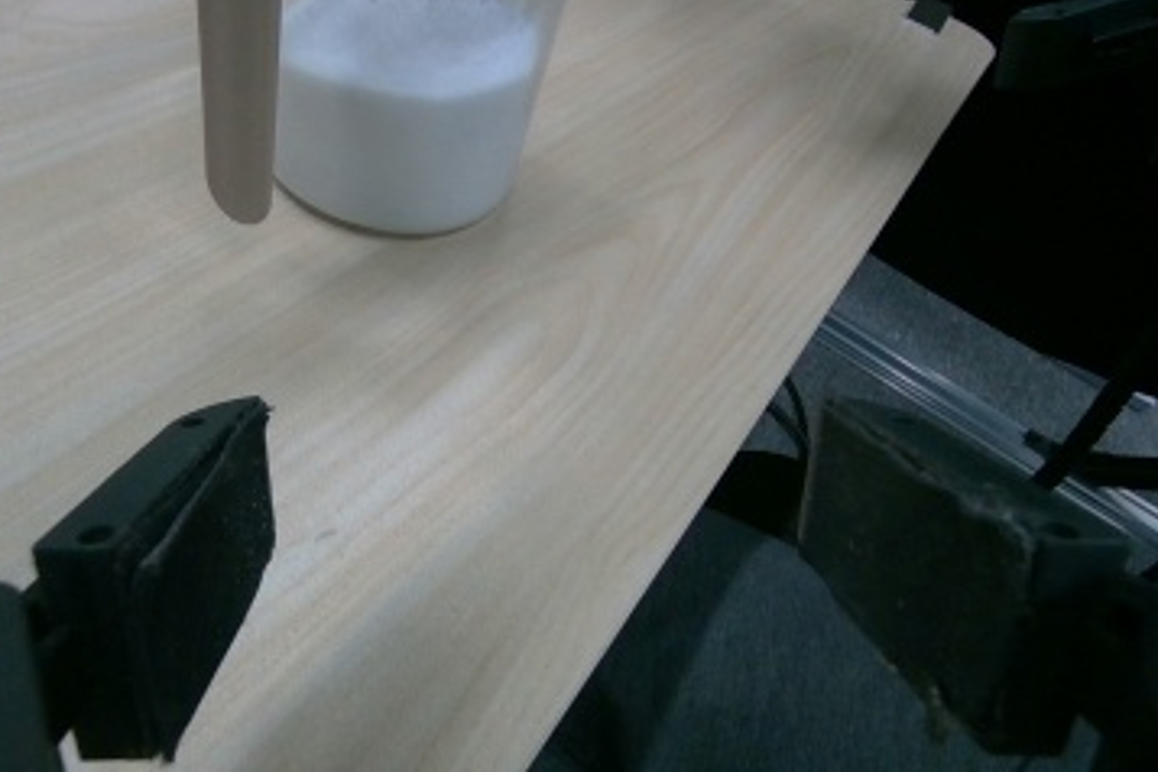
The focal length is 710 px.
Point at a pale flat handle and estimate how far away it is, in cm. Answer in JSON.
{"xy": [238, 98], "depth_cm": 14.2}
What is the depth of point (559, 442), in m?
0.18
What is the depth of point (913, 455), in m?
0.08
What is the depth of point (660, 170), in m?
0.26
